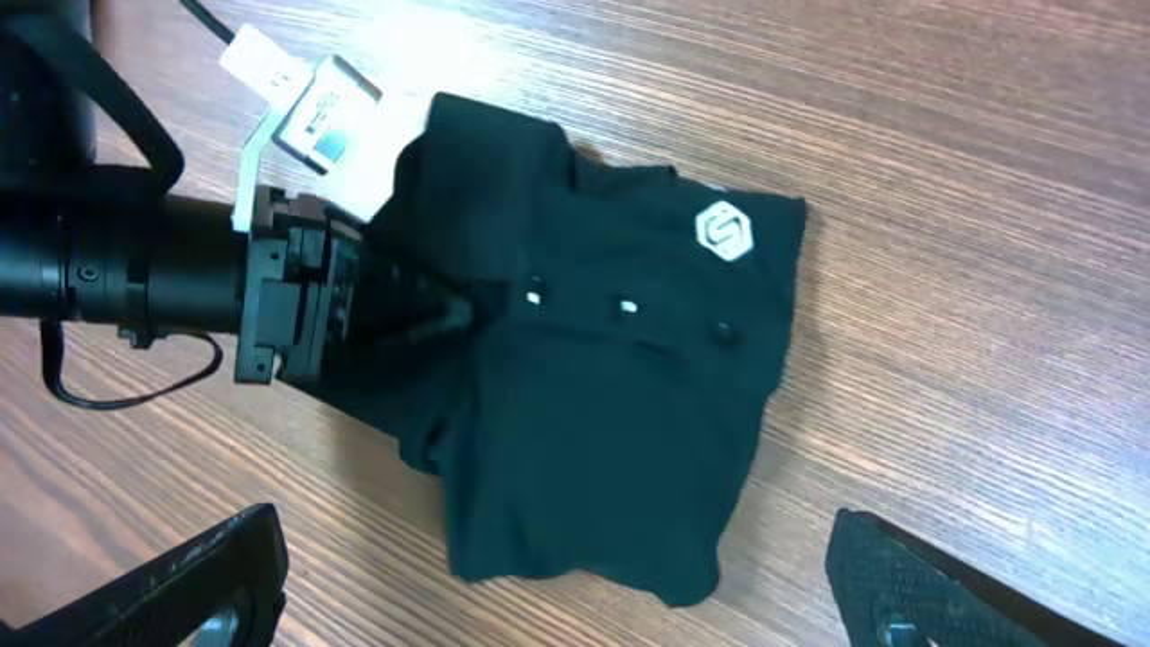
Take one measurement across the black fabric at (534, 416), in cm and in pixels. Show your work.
Physical size ~ 22.0 cm
Opposite edges: (485, 577), (610, 169)
Size in the image = sqrt((610 - 485)**2 + (577 - 169)**2) = 427 px
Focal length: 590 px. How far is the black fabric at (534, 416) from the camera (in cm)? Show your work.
Depth = focal length * physical size / size in the image = 590 * 22.0 / 427 = 30.4 cm
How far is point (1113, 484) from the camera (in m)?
0.239
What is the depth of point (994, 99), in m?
0.249
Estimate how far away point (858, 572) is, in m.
0.087
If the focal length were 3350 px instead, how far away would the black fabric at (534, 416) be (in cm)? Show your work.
Depth = focal length * physical size / size in the image = 3350 * 22.0 / 427 = 172.6 cm
